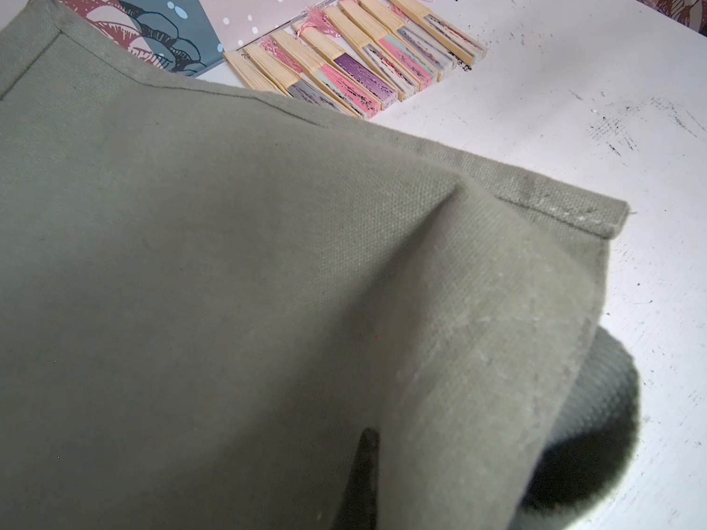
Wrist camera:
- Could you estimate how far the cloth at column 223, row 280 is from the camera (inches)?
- Its depth is about 5.1in.
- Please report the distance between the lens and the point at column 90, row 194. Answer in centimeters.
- Looks like 16.1cm.
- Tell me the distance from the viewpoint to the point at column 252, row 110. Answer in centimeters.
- Approximately 15.8cm.
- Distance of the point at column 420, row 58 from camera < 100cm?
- yes
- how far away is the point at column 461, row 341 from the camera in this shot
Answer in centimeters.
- The depth is 6.4cm.
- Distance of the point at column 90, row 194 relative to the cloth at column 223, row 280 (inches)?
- Approximately 3.4in.
